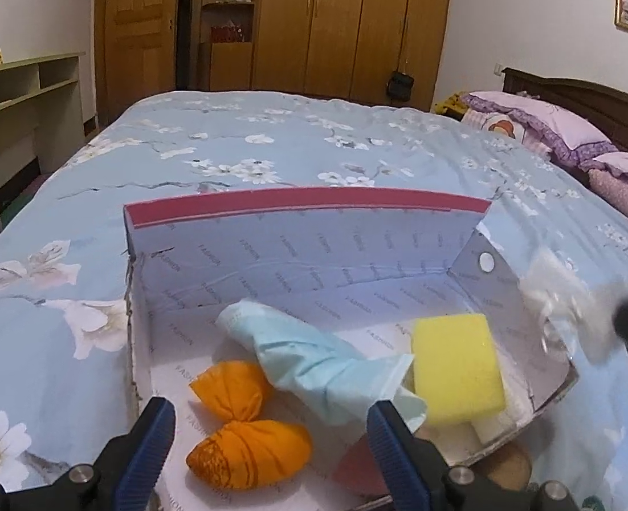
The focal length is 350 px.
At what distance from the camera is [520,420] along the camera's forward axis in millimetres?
188

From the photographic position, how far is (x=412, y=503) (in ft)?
0.220

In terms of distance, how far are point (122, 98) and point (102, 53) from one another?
1.729 ft

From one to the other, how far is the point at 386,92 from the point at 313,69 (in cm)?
67.2

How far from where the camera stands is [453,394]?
0.591 feet

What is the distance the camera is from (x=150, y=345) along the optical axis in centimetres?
20.4

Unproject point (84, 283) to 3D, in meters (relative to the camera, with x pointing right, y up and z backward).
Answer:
(-0.175, -0.016, -0.225)

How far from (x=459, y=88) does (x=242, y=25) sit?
6.188 ft

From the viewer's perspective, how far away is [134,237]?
0.597ft

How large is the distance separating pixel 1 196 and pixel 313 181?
73.23 inches

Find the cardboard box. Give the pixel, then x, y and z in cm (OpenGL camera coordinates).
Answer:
[312,220], at (-0.1, 2.3, -22.9)

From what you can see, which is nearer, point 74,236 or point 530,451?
point 530,451

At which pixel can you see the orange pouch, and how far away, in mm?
(247, 451), 141 mm

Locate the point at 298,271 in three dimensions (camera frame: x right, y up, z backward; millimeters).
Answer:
(-12, -12, -257)

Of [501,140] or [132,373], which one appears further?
[501,140]

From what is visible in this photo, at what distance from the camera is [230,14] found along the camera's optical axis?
8.239ft

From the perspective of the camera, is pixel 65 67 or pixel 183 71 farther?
pixel 183 71

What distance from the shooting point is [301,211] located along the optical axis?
0.221m

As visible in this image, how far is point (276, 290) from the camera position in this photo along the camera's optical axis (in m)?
0.259
